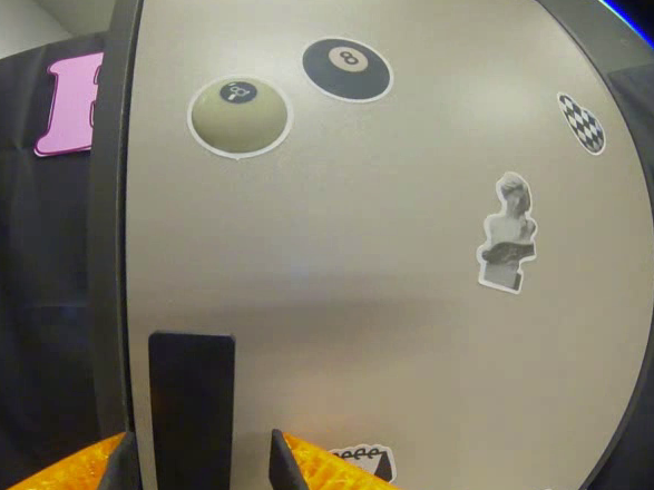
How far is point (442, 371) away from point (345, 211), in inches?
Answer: 3.8 in
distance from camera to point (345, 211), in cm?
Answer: 15.8 cm
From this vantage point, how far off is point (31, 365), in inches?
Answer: 18.0 in
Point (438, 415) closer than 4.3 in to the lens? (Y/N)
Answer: N
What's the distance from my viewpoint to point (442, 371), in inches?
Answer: 6.3 in
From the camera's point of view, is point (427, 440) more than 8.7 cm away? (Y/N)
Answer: Y
